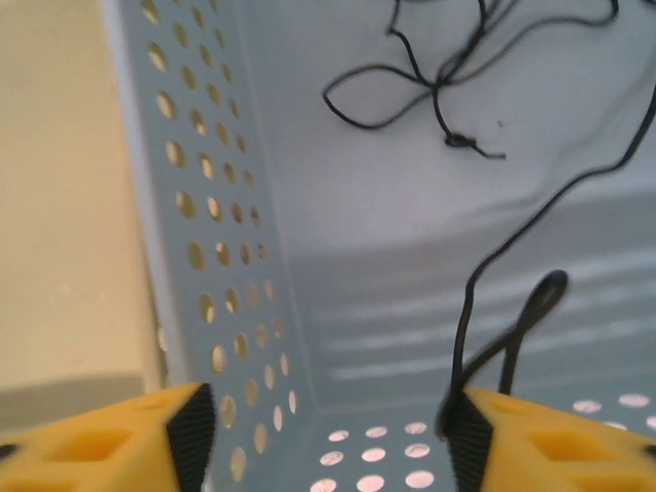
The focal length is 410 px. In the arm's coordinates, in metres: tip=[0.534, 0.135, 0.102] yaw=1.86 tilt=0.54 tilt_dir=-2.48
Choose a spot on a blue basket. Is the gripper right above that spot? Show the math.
Blue basket: pixel (204, 257)
Going straight down, the gripper lands at: (370, 340)
Error right in the image ≈ -0.042 m
Error up in the image ≈ 0.034 m
Image right, in the arm's axes = (cos(yaw), sin(yaw)) = (cos(1.86), sin(1.86)) = (-0.285, 0.958)
Image up, in the arm's axes = (-sin(yaw), cos(yaw)) = (-0.958, -0.285)
Move = error right × image right + error up × image up = -0.042 × (-0.285, 0.958) + 0.034 × (-0.958, -0.285) = (-0.021, -0.050) m
Target = tip + move = (0.534, 0.135) + (-0.021, -0.050) = (0.513, 0.085) m
Length of the move = √((-0.021)² + (-0.050)²) = 0.054 m
Lined up (within 0.02 m)? 0.054 ≥ 0.02, so no
